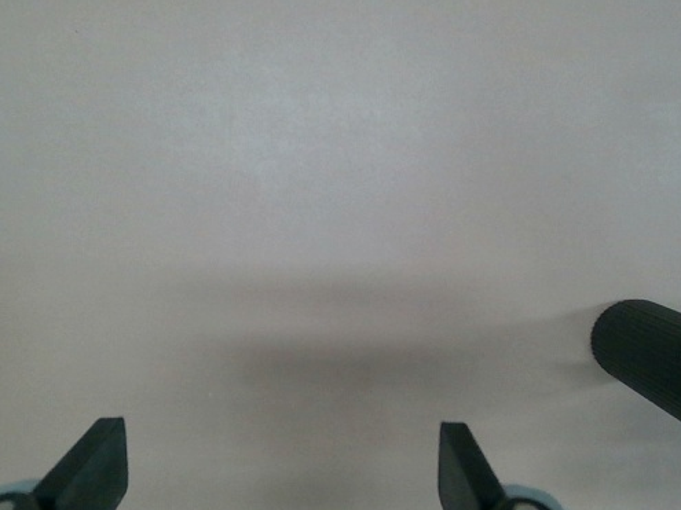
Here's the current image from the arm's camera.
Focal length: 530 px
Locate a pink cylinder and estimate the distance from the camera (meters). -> Pink cylinder not found
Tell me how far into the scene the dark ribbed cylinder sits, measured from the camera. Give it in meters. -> Around 0.484 meters
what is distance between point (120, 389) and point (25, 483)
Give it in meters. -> Around 0.157 meters
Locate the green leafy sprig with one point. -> Not in frame
